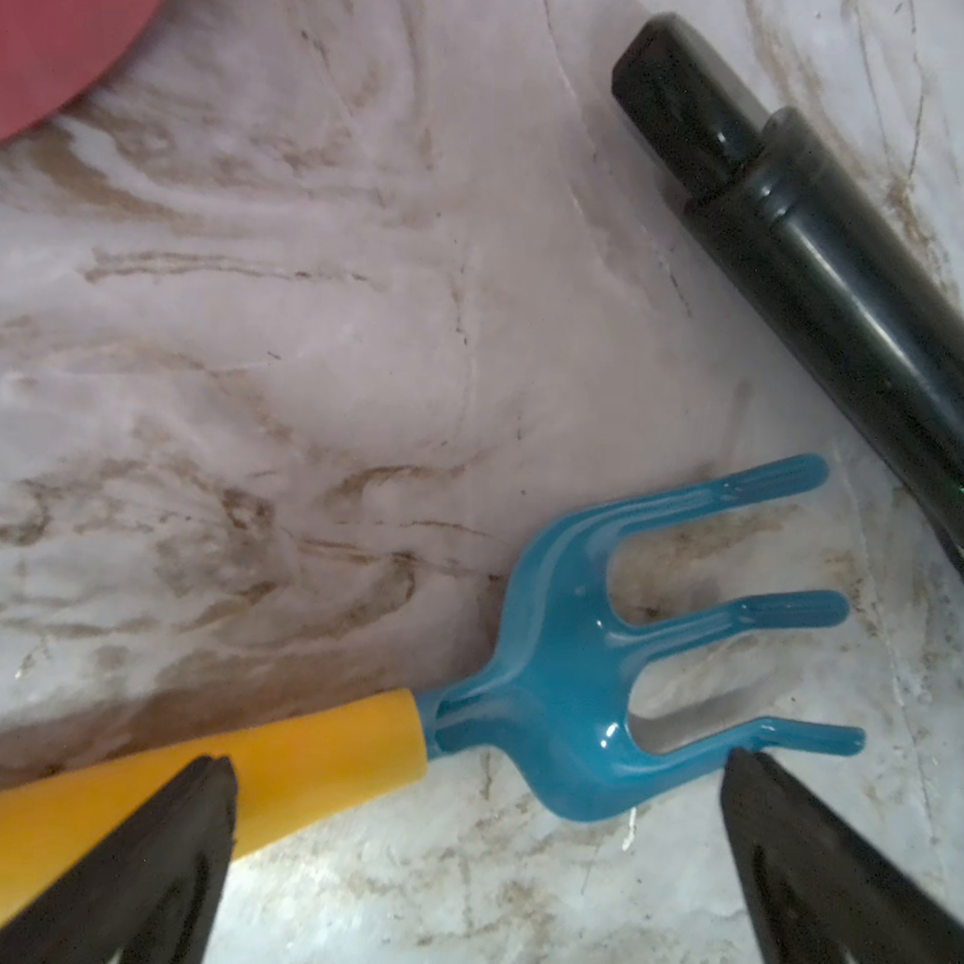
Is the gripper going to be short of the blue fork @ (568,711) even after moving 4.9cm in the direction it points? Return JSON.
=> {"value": false}
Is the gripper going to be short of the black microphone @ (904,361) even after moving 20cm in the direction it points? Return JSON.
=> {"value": false}
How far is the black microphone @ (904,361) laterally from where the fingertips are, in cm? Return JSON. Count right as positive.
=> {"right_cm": 10.9}
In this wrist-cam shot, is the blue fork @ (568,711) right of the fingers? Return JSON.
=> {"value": true}
